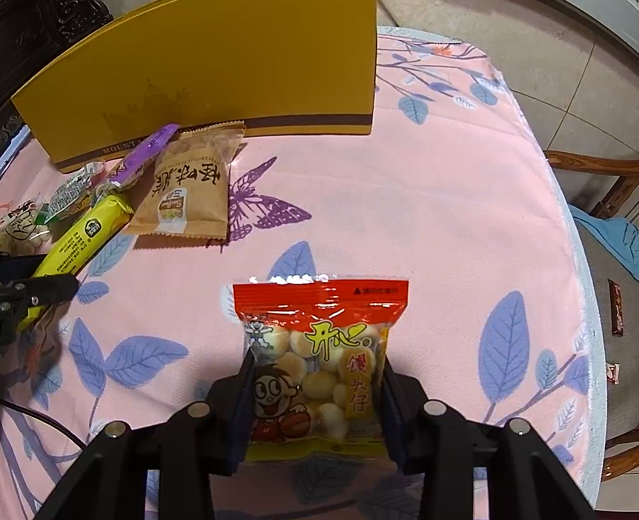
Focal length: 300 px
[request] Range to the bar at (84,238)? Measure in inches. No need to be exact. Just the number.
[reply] 6
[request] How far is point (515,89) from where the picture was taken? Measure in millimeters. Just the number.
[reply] 403
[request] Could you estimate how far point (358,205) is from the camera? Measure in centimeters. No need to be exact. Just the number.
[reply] 17
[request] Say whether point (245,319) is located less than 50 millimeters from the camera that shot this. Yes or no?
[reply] no
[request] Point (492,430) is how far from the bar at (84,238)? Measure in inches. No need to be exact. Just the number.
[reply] 9
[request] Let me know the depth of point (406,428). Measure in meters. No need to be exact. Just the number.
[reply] 0.07
